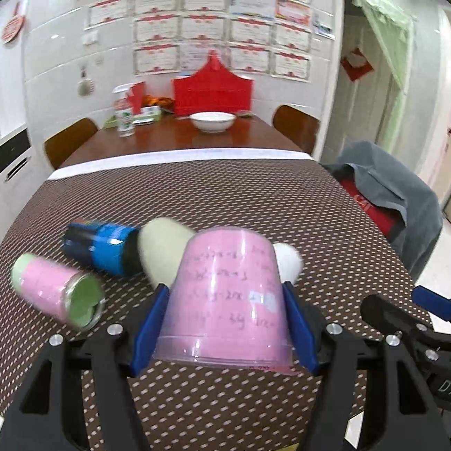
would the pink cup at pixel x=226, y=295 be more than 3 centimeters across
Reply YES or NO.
YES

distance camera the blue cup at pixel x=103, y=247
About 23 centimeters

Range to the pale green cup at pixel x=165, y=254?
About 21 centimeters

